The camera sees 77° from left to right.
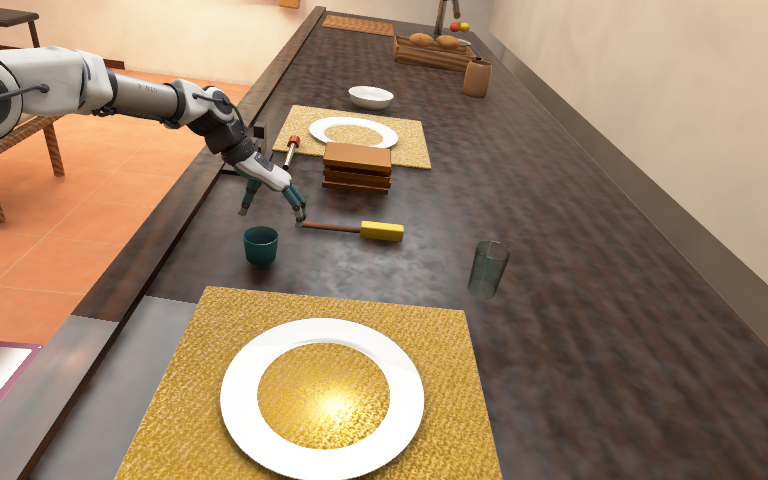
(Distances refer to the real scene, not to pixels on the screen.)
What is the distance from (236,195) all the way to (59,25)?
15.888 ft

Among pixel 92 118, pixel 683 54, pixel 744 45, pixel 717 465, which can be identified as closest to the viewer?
pixel 717 465

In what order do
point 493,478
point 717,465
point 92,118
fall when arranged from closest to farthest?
point 493,478 < point 717,465 < point 92,118

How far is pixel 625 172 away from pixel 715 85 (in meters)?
1.162

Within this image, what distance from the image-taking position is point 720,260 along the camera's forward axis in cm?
180.7

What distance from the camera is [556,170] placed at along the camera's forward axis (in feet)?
5.424

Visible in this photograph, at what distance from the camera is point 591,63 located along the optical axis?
2134mm

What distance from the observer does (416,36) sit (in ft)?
8.880

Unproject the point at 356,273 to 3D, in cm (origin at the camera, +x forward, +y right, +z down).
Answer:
(101.1, -5.7, 7.0)

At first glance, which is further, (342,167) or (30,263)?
(30,263)

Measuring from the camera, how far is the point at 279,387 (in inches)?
28.61

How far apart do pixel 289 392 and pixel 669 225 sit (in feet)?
6.499

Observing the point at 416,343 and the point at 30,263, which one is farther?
the point at 30,263

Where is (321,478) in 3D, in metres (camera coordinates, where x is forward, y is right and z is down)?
(0.607, -0.078, 0.298)

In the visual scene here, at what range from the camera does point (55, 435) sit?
2.067 feet

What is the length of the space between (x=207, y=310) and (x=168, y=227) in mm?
277

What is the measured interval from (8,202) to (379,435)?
114.38 inches

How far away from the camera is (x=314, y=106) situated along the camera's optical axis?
187.7cm

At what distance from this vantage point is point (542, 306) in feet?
3.285

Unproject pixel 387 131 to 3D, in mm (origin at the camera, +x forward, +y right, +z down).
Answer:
(1696, 12, -379)

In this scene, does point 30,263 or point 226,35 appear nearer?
point 30,263

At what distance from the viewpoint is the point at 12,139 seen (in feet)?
7.871

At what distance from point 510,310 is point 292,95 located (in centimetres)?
136.8
